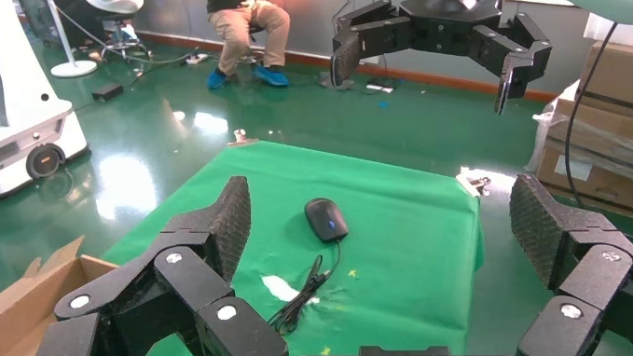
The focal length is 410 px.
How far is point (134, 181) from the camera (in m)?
2.193
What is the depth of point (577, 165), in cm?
189.8
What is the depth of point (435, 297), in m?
0.622
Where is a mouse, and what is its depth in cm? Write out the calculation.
Pixel: (323, 212)
Opposite edges: (312, 227), (340, 213)
Size in the image = √((340 - 312)² + (227 - 213)²) = 31 px
Physical size ≈ 5.7 cm
Distance = focal length × physical size / size in the image = 410 × 5.7 / 31 = 75.4 cm
